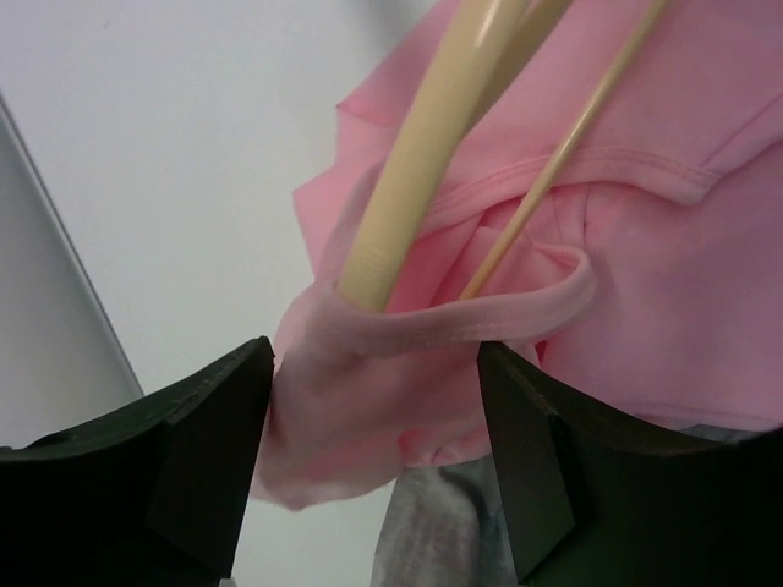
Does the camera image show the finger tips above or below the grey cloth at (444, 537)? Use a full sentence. In the camera image, the finger tips are above the grey cloth at (444, 537).
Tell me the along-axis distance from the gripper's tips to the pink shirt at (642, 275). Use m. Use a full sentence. For the fingertips to be even with the pink shirt, the arm must advance 0.043 meters.
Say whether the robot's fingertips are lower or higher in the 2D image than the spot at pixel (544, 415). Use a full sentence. In the 2D image, the robot's fingertips appear higher than the spot at pixel (544, 415).
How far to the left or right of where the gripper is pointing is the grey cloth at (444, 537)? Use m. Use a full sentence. Centering the tool tip on the grey cloth at (444, 537) calls for a sideways translation of 0.033 meters right.
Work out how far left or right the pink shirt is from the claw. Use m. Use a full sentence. Measured sideways from the fingers, the position of the pink shirt is 0.104 meters right.
